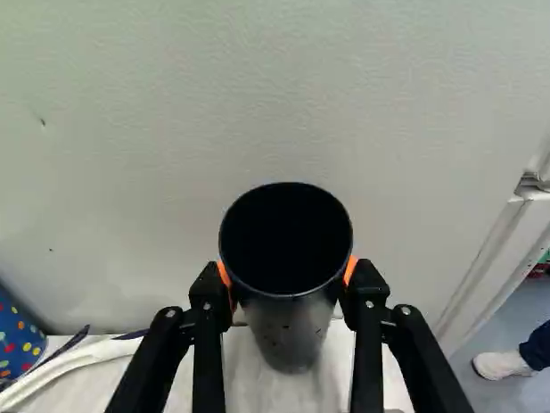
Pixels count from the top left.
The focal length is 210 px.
<question>Find how much deeper the cup at <286, 260> is than the point at <394, 326> in this image. Give it in m.</question>
<answer>0.051 m.</answer>
<question>how far between the cup at <286, 260> and the point at <515, 268>
Give it in m.</question>
<answer>0.272 m.</answer>
<question>i need the depth for the point at <265, 307>
Give it in m.</question>
<answer>0.101 m.</answer>
